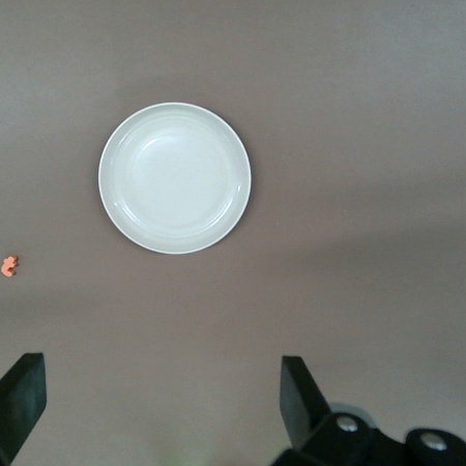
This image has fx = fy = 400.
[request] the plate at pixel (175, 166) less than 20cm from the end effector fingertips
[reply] Nope.
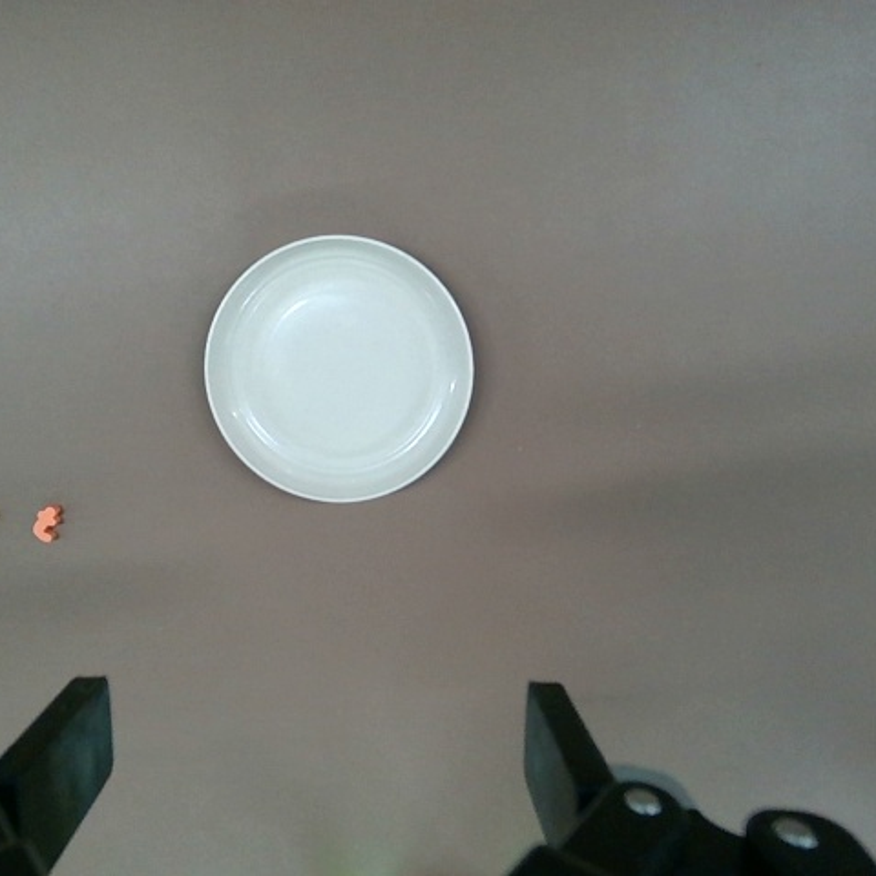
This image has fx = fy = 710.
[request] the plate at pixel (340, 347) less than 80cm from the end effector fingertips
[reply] Yep.
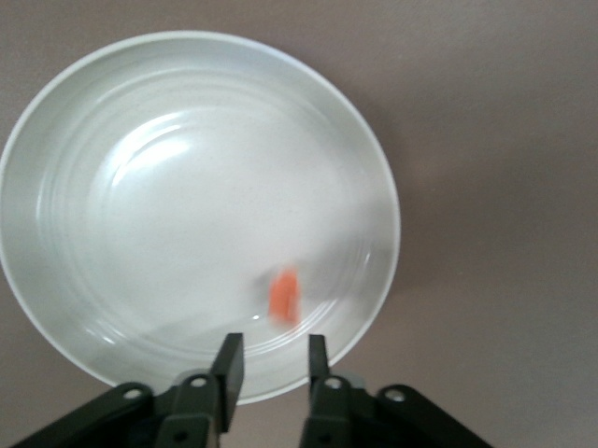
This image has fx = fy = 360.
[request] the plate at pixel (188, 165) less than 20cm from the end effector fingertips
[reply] Yep.
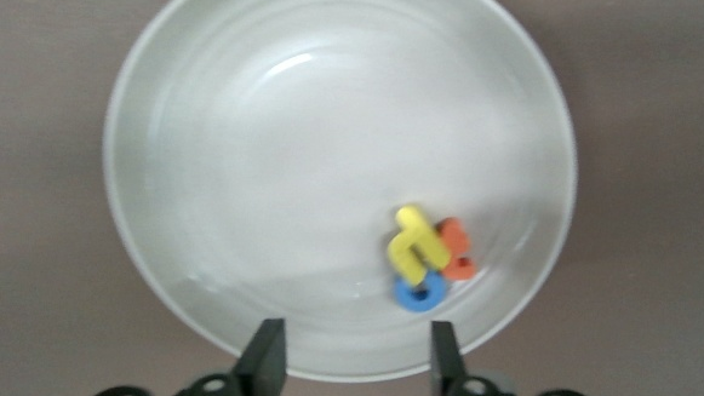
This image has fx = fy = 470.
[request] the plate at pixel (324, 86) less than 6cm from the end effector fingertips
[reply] Nope.
